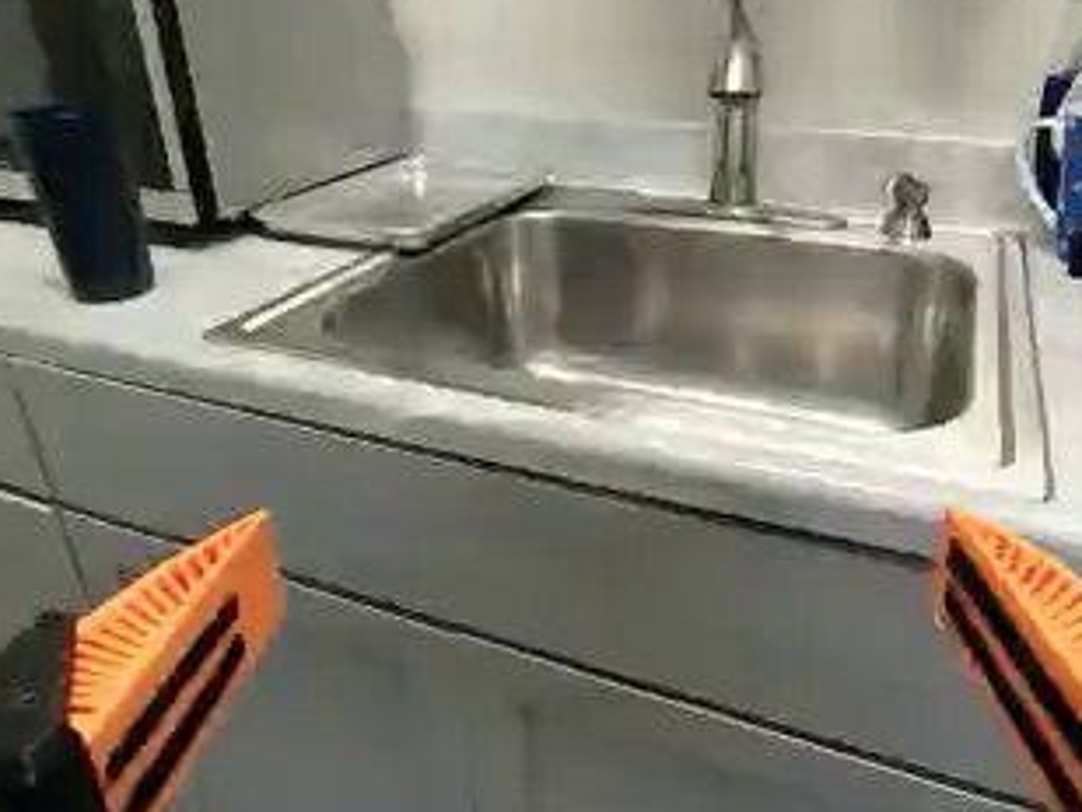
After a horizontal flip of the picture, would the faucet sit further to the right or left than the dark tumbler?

left

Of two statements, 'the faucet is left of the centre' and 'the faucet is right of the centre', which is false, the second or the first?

the first

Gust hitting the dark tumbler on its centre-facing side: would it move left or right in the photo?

left

